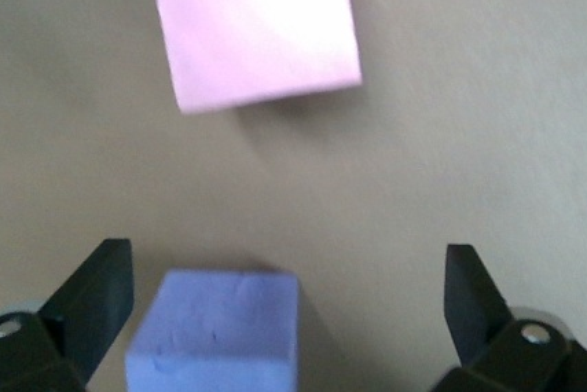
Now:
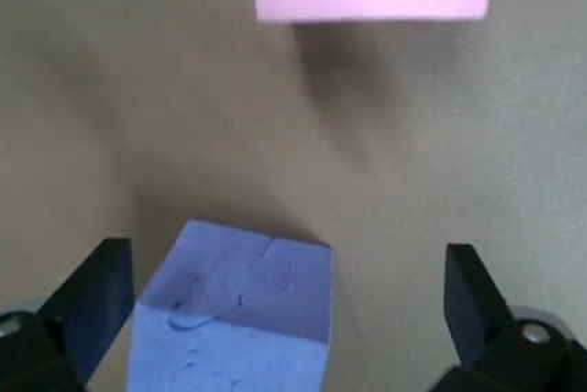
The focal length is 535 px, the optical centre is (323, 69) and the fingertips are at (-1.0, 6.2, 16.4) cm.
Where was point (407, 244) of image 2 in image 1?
[360, 264]
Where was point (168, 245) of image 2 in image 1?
[151, 297]
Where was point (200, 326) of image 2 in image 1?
[181, 365]
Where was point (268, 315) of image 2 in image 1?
[240, 346]
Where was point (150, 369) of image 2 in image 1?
out of view
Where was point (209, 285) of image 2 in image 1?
[188, 327]
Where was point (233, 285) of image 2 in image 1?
[208, 324]
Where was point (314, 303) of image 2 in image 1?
[280, 328]
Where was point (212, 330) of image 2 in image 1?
[192, 368]
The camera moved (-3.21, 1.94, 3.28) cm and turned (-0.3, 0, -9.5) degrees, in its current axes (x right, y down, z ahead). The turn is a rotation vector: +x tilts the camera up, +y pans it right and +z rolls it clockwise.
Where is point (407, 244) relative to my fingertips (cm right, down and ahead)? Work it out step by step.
Match in image 1: (360, 264)
Lens distortion: small
Without the rotation = (360, 264) rotated by (0.3, 0, 9.5) degrees = (328, 264)
Parallax in x = 328 - 407 = -79 px
Pixels from centre = 328 - 323 = 5 px
Depth = (focal length × move right - pixels from centre × move ahead) / parallax = (535 × (-3.21) - 5 × 3.28) / (-79) = (-1717.35 - 16.4) / (-79) = -1733.75 / (-79) = 21.9 cm
Right of the camera = (x - centre x) × depth / focal length = (407 - 323) × 21.9 / 535 = 3.4 cm
Down from the camera = (y - centre y) × depth / focal length = (244 - 69) × 21.9 / 535 = 7.2 cm
Offset = (right, down, depth) - fingertips = (3.4, 7.2, 21.9) - (-1.0, 6.2, 16.4) = (4.4, 1.0, 5.5) cm
Between the fingers? no
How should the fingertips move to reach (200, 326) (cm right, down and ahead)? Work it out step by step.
Match in image 1: (181, 365)
Lens distortion: small
Without the rotation = (181, 365) rotated by (0.3, 0, 9.5) degrees = (135, 334)
Parallax in x = 135 - 200 = -65 px
Pixels from centre = 135 - 323 = -188 px
Depth = (focal length × move right - pixels from centre × move ahead) / parallax = (535 × (-3.21) - (-188) × 3.28) / (-65) = (-1717.35 - (-616.64)) / (-65) = -1100.71 / (-65) = 16.9 cm
Right of the camera = (x - centre x) × depth / focal length = (200 - 323) × 16.9 / 535 = -3.9 cm
Down from the camera = (y - centre y) × depth / focal length = (326 - 69) × 16.9 / 535 = 8.1 cm
Offset = (right, down, depth) - fingertips = (-3.9, 8.1, 16.9) - (-1.0, 6.2, 16.4) = (-2.9, 1.9, 0.5) cm
Between the fingers? no
